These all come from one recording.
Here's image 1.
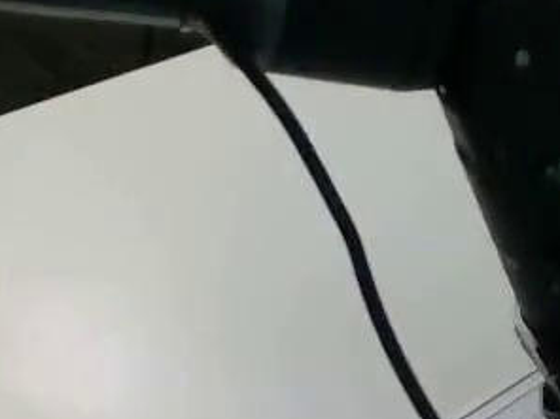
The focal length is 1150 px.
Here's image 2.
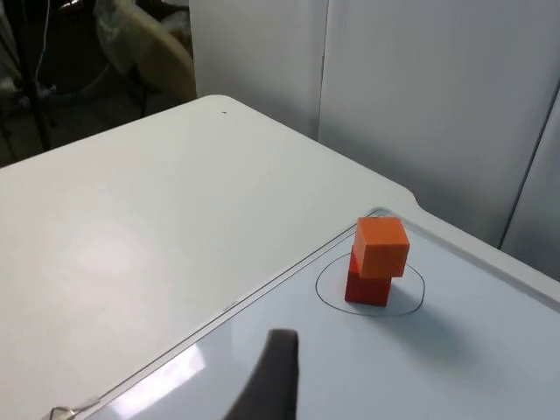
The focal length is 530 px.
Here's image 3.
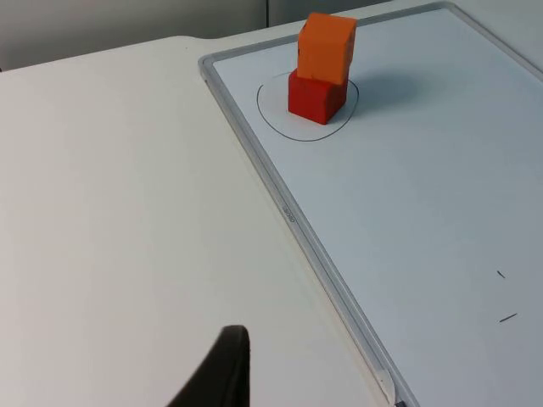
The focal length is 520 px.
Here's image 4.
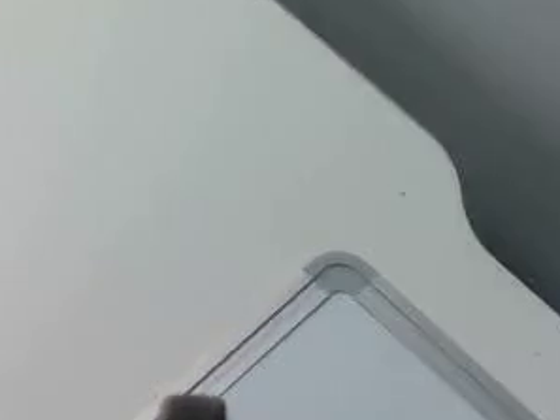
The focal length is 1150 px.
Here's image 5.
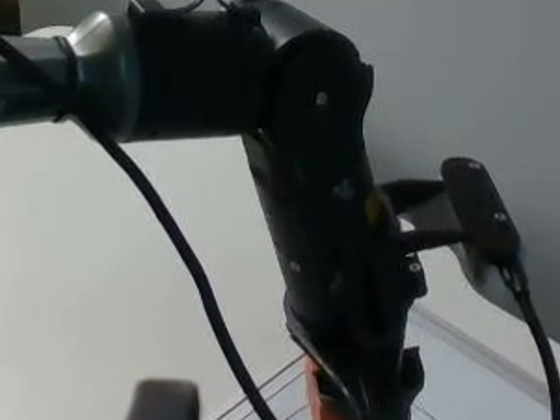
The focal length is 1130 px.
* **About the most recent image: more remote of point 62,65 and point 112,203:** Point 112,203.
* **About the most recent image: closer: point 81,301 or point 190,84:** Point 190,84.
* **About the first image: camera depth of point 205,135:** 0.976 m.
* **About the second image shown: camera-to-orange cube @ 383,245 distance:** 0.570 m.
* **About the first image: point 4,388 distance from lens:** 0.749 m.
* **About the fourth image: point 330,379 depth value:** 0.500 m.
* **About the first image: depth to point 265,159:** 0.948 m.
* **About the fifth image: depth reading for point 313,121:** 0.486 m.
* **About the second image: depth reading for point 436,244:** 0.735 m.
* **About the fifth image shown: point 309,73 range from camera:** 0.473 m.
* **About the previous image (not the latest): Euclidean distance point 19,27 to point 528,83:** 0.254 m.
